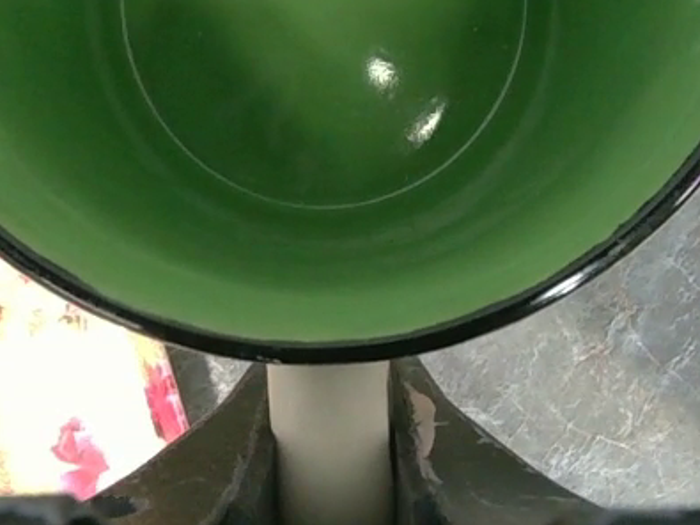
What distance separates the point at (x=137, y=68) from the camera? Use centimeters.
The point at (x=137, y=68) sits about 16.5 cm away.
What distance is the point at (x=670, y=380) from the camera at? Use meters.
0.195 m or so.
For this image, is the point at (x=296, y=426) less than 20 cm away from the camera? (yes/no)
Yes.
